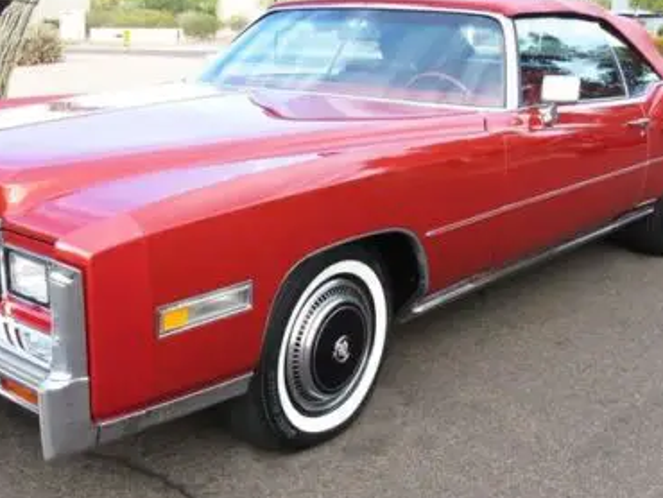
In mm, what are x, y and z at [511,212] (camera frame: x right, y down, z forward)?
(724, -150, 3809)

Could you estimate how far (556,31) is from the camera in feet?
14.7

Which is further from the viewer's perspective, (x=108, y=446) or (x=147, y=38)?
(x=147, y=38)

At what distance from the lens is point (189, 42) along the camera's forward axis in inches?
2012

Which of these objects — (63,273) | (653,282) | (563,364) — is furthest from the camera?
(653,282)

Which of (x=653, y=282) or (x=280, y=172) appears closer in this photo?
(x=280, y=172)

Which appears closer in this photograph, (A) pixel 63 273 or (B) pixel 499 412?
(A) pixel 63 273

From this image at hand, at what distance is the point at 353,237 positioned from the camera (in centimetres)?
298

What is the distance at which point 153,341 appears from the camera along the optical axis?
2367mm

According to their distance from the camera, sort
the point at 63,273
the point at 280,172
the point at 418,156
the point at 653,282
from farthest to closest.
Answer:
1. the point at 653,282
2. the point at 418,156
3. the point at 280,172
4. the point at 63,273

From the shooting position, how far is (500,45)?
3978mm

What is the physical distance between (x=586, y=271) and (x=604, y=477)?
246 centimetres

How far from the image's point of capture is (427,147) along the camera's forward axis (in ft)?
10.9

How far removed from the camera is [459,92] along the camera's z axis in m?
3.86

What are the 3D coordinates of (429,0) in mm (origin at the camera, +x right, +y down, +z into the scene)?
(434, -1111, 4159)

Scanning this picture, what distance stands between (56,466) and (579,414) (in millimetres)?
1883

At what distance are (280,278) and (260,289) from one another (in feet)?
0.28

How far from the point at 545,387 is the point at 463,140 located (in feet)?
3.41

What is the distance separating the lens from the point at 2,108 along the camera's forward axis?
3773 millimetres

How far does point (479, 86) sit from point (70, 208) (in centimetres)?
207

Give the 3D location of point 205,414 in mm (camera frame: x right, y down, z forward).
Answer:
(-455, 596, 3297)

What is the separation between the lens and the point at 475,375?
3.83m

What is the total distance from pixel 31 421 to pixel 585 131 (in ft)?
8.81
